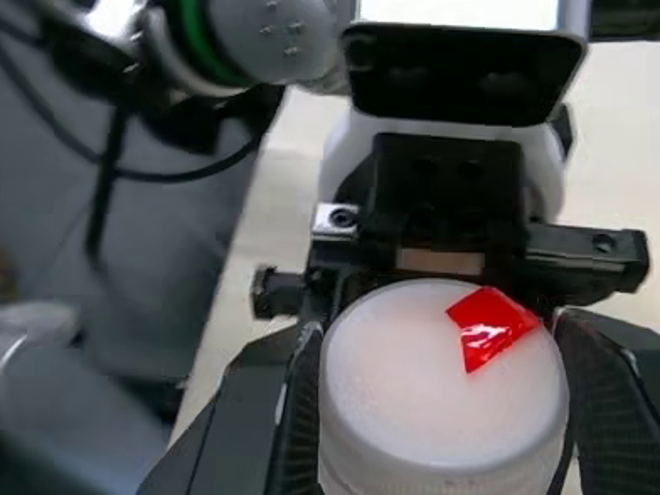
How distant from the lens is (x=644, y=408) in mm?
66

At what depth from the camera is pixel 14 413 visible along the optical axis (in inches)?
16.35

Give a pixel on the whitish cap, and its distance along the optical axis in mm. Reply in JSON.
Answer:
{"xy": [441, 377], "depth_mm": 96}

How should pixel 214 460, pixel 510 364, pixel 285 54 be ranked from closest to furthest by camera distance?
pixel 214 460 → pixel 510 364 → pixel 285 54

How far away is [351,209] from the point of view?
0.462ft

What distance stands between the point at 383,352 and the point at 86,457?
39.2 cm

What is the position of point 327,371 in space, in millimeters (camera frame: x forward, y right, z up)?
(99, 0, -19)

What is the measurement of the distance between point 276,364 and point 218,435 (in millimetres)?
15

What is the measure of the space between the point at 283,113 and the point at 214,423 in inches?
15.77

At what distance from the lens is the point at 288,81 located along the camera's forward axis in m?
0.267

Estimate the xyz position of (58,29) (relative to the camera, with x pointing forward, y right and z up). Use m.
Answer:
(0.301, -0.118, 0.095)

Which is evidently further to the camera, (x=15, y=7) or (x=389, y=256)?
(x=15, y=7)

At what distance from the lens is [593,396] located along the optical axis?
3.34 inches

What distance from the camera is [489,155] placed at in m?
0.138

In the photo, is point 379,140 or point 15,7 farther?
point 15,7

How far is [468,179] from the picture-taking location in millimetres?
137

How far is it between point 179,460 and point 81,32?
274 mm

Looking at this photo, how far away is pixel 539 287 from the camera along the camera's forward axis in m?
0.142
